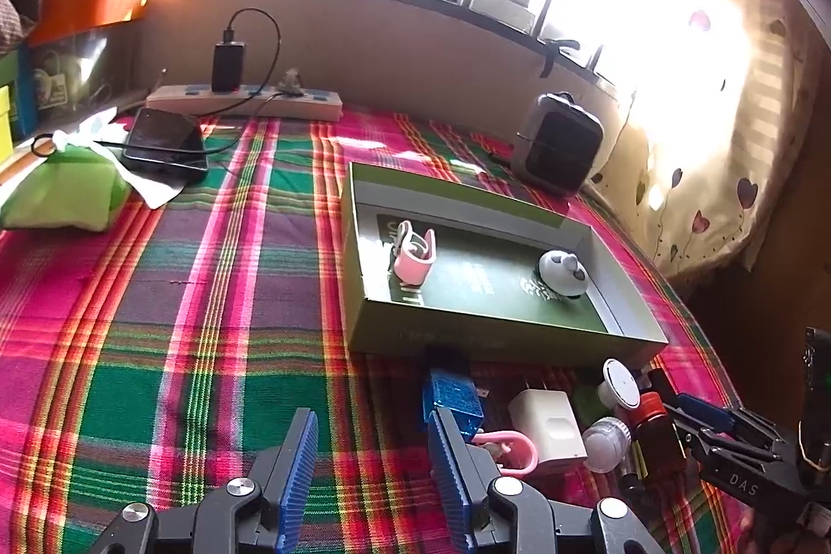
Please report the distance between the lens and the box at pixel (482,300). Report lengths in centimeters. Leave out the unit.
22.8

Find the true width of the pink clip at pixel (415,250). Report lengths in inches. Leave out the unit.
1.0

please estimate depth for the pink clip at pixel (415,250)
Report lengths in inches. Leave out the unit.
8.5

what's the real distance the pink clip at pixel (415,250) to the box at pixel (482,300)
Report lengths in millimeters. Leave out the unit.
56

